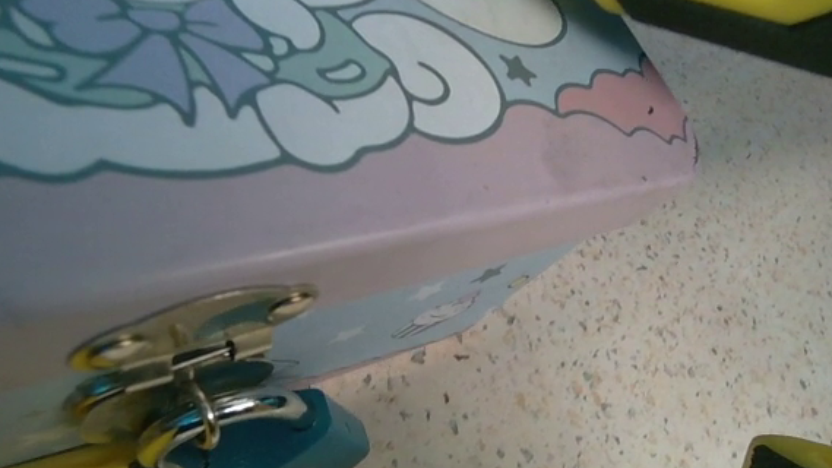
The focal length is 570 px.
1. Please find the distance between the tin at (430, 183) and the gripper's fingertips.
about 5.2 centimetres
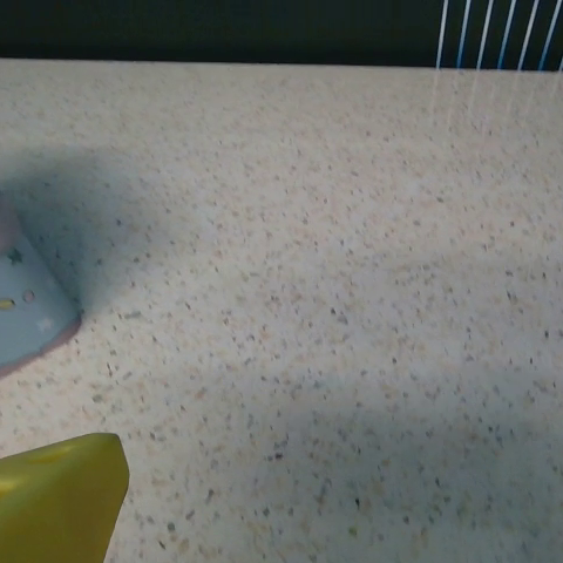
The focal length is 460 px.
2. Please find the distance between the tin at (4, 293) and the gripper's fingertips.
about 16.4 centimetres
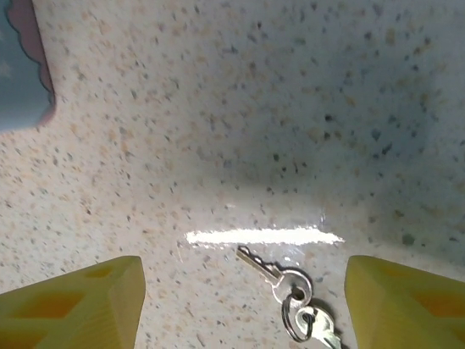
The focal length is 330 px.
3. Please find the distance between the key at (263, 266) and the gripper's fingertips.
about 2.9 centimetres
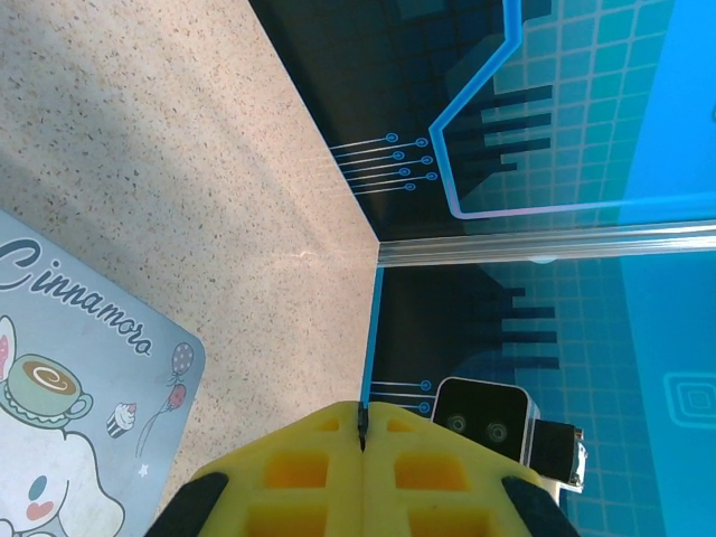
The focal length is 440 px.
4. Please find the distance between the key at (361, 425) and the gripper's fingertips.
about 1.6 centimetres
